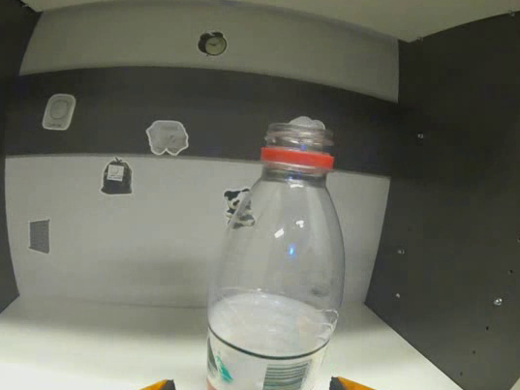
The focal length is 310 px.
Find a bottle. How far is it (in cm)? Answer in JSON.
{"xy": [272, 300], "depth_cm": 11.9}
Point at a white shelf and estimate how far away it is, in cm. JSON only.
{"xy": [59, 367], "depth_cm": 22.2}
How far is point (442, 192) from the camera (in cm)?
28.2
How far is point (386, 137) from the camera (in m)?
0.353
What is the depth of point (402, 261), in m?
0.351
